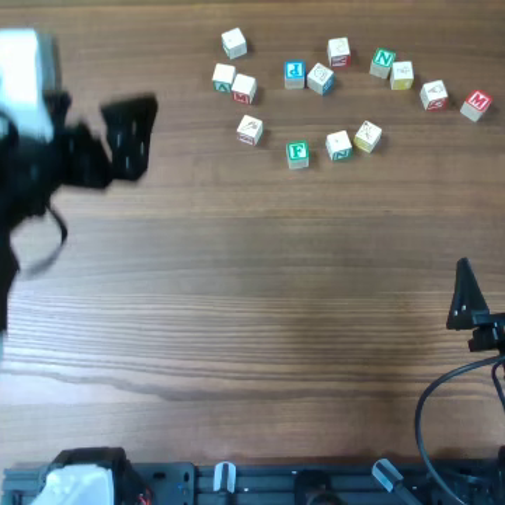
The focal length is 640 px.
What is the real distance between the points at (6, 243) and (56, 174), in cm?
9.0
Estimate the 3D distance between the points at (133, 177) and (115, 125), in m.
0.046
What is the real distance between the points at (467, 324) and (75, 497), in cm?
43.0
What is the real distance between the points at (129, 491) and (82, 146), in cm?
40.9
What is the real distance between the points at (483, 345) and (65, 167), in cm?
46.6
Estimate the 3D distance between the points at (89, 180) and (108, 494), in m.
0.343
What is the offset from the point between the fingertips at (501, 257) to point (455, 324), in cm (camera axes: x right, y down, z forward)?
-6.1, 7.4, -2.9
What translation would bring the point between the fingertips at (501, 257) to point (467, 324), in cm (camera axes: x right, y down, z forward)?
-5.6, 7.1, -5.9
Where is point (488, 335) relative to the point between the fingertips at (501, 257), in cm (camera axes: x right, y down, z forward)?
-3.4, 8.3, -6.0
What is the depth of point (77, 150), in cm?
50.5
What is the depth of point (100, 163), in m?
0.513
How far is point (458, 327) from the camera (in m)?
0.704
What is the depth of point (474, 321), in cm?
67.1
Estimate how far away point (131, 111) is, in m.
0.512
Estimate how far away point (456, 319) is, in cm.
71.6
